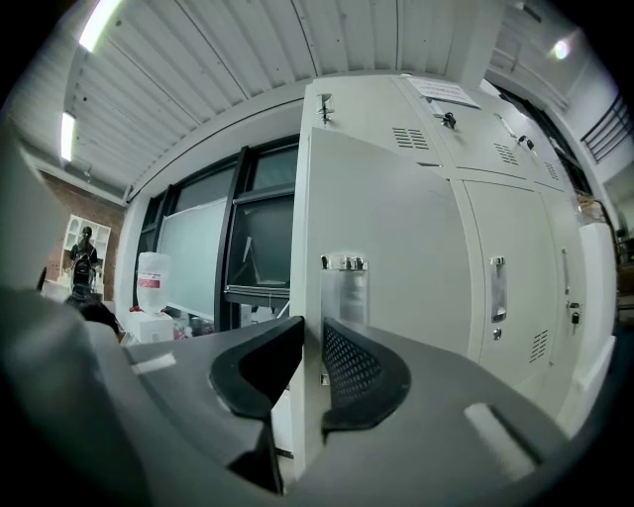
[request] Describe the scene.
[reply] A wide fisheye view shows a gripper with black, textured fingers in front of pale metal lockers, one of which has its door open. To the left are dark-framed windows and a large upside-down bottle on a white base. A white ribbed ceiling with strip lights is overhead.
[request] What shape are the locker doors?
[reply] Rectangular
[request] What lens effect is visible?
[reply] Strong fisheye distortion with dark corners
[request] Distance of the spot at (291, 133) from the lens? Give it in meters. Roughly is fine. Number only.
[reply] 1.27
